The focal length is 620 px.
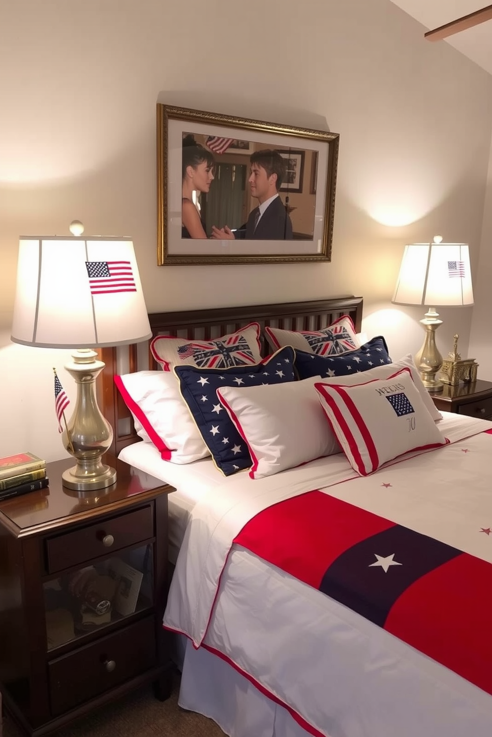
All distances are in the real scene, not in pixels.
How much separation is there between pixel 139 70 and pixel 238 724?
2.17 m

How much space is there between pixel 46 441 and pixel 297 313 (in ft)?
4.17

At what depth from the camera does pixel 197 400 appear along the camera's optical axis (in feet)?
6.97

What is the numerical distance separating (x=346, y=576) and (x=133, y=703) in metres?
0.97

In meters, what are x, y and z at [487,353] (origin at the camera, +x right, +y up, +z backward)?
(1.58, 0.10, -4.03)

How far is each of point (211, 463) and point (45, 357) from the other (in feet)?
2.26

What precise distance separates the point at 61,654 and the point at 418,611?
102 centimetres

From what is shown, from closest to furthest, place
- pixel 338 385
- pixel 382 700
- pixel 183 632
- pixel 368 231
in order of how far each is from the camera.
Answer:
pixel 382 700
pixel 183 632
pixel 338 385
pixel 368 231

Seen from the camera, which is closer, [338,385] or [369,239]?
[338,385]

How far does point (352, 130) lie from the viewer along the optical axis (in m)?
3.01

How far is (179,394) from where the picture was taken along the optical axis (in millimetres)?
2199

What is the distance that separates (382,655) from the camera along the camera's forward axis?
4.53 ft

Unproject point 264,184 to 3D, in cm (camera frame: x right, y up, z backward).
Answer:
(8, 80, -268)

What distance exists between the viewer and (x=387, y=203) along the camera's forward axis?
3.28 meters

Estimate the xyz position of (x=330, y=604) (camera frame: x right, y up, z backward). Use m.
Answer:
(0.21, -0.58, -1.51)

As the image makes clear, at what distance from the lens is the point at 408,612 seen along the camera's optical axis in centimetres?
138

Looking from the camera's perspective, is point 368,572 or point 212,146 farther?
point 212,146

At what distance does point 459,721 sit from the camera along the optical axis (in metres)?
1.22

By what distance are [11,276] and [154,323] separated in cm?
57

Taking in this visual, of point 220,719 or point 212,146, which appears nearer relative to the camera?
point 220,719

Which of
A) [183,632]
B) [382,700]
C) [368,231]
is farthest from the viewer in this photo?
[368,231]

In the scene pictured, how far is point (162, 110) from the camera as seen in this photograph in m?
2.27

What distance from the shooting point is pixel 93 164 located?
216 centimetres
